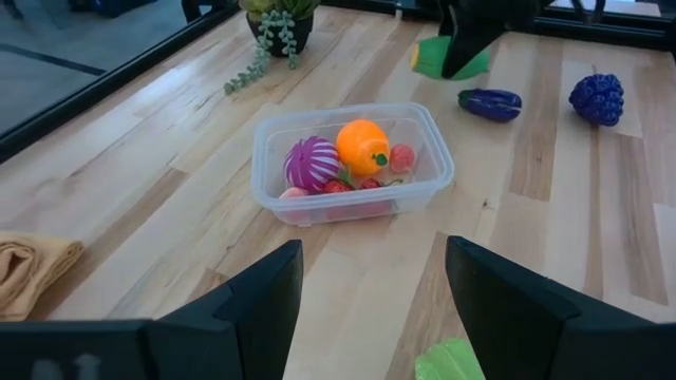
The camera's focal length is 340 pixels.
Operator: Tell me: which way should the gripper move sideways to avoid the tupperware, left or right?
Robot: left
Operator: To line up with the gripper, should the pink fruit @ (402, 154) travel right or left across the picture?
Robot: left
